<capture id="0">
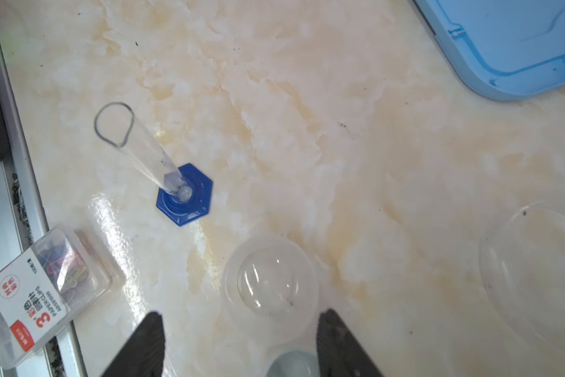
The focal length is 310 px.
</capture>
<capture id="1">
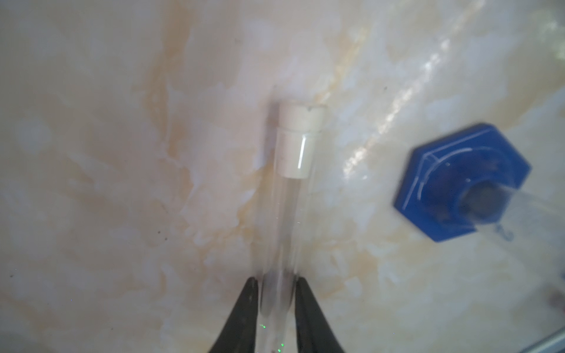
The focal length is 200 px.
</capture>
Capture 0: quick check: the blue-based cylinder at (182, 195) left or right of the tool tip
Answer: left
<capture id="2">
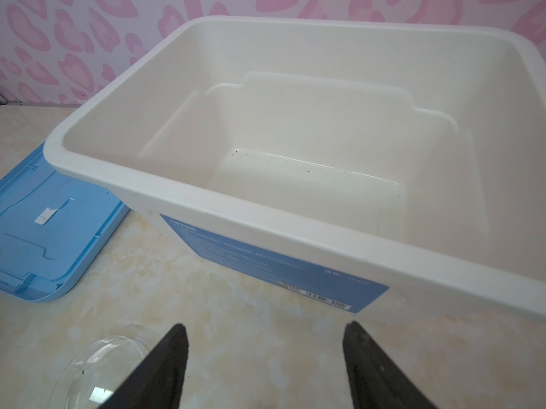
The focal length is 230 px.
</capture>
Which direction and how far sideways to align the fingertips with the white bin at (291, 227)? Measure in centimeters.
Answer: right: 1.5
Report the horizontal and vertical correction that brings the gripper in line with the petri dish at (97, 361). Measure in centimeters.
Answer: left: 17.2 / down: 15.7
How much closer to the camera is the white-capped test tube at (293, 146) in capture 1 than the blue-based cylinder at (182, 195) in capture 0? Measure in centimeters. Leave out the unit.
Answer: 15.5
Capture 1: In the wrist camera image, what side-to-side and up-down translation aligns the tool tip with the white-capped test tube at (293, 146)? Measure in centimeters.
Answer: right: 0.7 / up: 6.5
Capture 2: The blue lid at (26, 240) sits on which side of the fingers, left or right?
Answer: left
